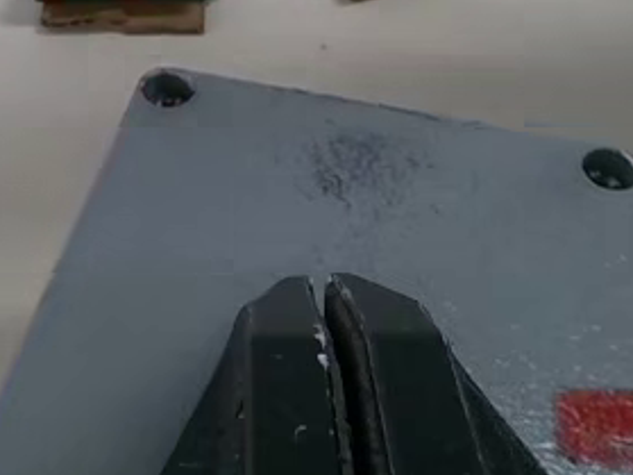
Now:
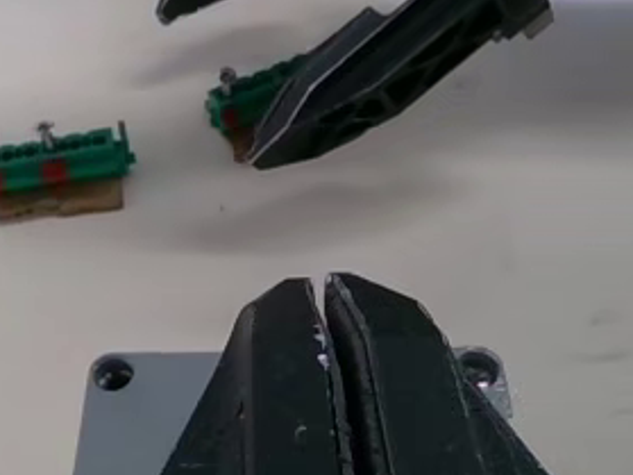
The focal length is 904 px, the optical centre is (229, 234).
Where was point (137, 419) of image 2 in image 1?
[251, 226]
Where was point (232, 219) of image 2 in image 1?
[336, 61]
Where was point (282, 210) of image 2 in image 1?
[397, 58]
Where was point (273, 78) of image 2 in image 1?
out of view
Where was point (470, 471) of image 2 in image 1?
on the gripper
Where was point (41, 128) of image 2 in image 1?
out of view
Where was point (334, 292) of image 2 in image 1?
on the gripper
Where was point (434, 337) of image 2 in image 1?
on the gripper
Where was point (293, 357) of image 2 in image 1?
on the gripper
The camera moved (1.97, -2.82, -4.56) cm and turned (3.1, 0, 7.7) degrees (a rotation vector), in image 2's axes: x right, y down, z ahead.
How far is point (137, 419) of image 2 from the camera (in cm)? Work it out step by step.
Match in image 1: (251, 226)
Lens distortion: small
Without the rotation = (251, 226) rotated by (-3.1, 0, -7.7) degrees = (253, 272)
Shift in y = 272 - 419 = -147 px
Pixels from centre = 272 - 234 = 38 px
Depth = (focal length · move down - pixels from centre · move ahead) / shift = (904 · (-2.82) - 38 · (-4.56)) / (-147) = (-2549.28 - (-173.28)) / (-147) = -2376 / (-147) = 16.2 cm
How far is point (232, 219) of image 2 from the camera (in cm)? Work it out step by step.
Match in image 1: (336, 61)
Lens distortion: small
Without the rotation = (336, 61) rotated by (-3.1, 0, -7.7) degrees = (314, 98)
Shift in y = 98 - 219 = -121 px
Pixels from centre = 98 - 234 = -136 px
Depth = (focal length · move down - pixels from centre · move ahead) / shift = (904 · (-2.82) - (-136) · (-4.56)) / (-121) = (-2549.28 - 620.16) / (-121) = -3169.44 / (-121) = 26.2 cm
